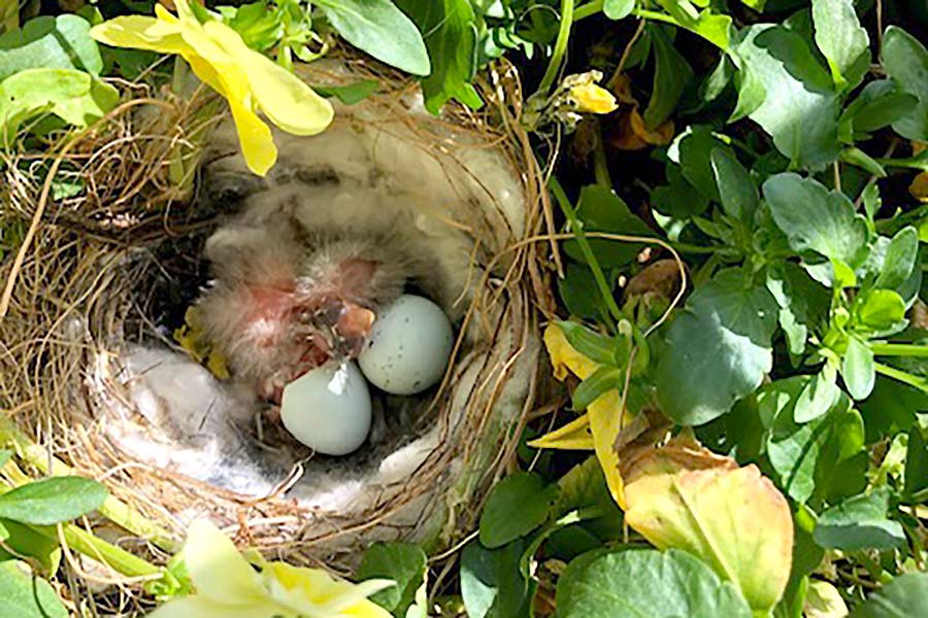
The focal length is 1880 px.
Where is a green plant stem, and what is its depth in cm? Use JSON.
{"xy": [585, 246], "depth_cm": 31.0}
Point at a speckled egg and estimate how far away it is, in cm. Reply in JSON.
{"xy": [407, 346], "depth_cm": 36.2}
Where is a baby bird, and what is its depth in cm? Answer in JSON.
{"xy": [294, 298], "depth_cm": 38.3}
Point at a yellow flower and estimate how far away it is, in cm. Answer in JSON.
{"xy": [590, 421], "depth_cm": 29.9}
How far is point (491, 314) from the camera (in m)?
0.346
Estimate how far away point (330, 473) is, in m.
0.365
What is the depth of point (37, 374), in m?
0.340
